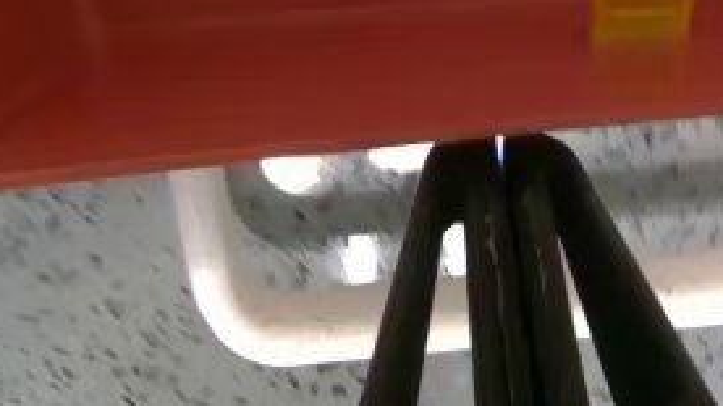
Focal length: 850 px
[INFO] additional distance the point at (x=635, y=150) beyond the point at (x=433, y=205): 2.5 inches
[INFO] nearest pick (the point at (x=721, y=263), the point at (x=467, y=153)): the point at (x=467, y=153)
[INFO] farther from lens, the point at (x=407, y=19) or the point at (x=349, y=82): the point at (x=407, y=19)
